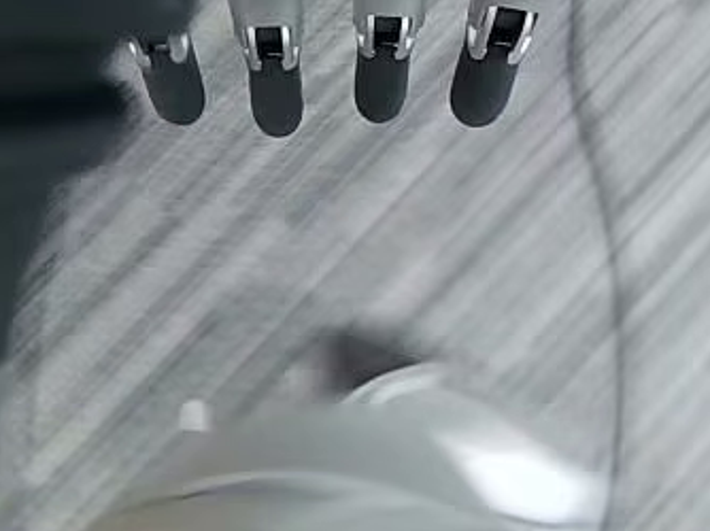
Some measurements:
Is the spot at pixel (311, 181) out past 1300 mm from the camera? no
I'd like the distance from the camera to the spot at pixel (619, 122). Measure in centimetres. 62.1
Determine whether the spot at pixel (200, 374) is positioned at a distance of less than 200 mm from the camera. no
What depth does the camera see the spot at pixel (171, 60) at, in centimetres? 14.7
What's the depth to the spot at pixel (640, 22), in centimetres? 63.3
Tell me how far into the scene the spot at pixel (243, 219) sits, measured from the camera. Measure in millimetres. 572
